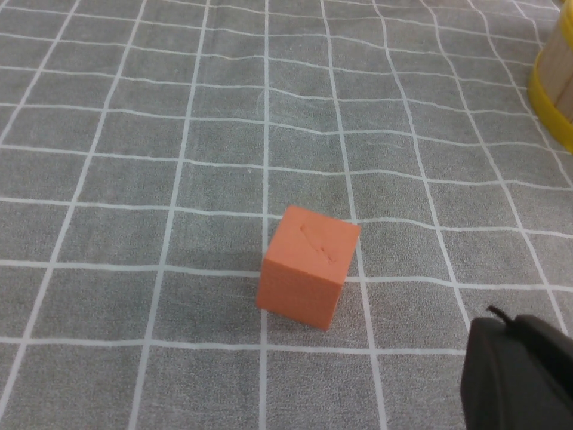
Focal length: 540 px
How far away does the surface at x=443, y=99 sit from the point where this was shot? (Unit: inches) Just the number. 15.3
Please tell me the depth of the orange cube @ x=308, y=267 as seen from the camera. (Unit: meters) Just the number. 0.221
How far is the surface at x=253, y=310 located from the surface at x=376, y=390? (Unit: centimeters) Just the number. 6.4
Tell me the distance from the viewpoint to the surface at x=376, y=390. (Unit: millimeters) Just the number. 224
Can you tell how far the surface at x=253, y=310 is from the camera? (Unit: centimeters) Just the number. 24.4
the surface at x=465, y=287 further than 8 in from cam Yep.
